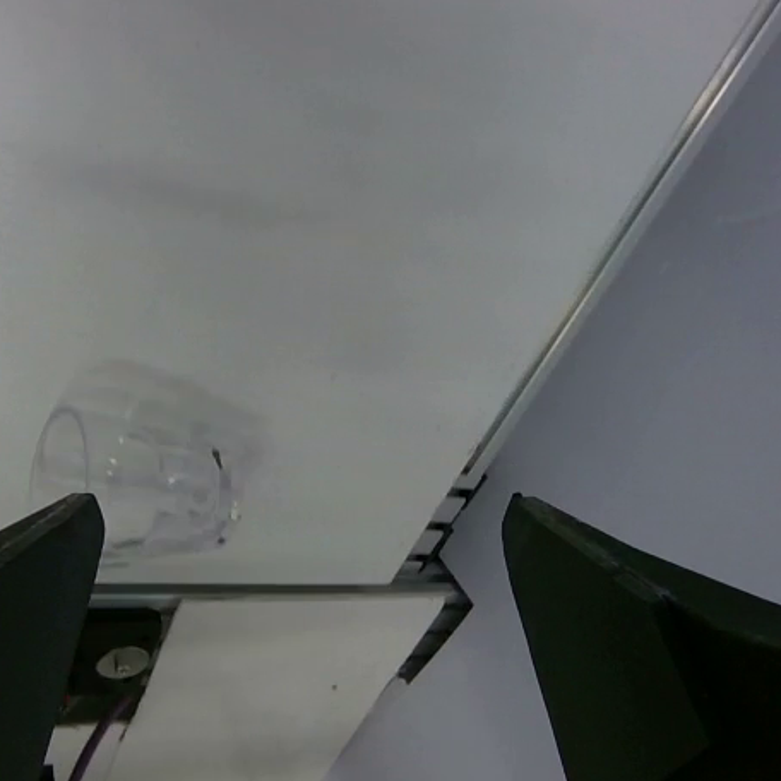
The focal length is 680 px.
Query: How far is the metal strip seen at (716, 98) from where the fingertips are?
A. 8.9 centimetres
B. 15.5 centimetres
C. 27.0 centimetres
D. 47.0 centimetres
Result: C.
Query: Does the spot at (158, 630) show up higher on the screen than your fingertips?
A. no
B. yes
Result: A.
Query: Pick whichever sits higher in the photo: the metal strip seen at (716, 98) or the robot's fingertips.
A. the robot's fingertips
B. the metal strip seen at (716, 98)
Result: B.
